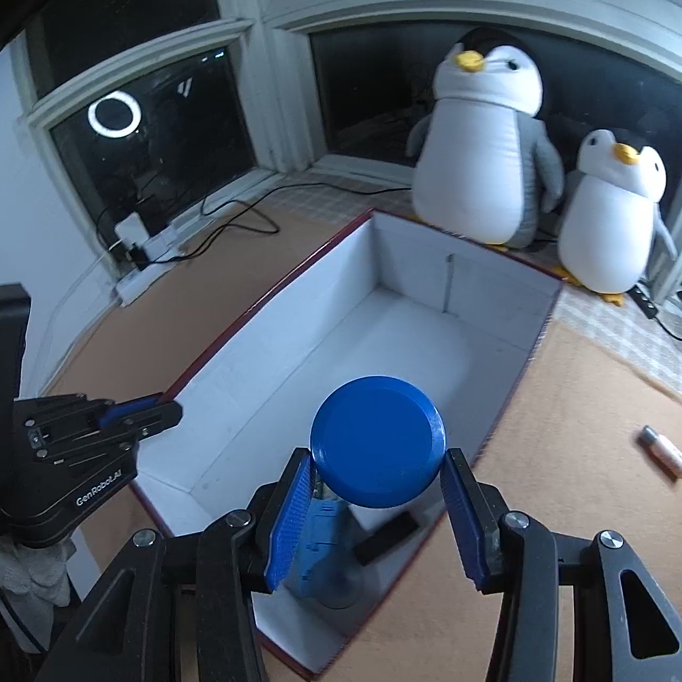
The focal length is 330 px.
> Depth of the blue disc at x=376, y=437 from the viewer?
11.6 centimeters
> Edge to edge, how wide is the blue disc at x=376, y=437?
4.9 centimeters
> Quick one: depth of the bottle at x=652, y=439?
22.8 centimeters
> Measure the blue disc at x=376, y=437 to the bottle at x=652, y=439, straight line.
28.9 centimeters
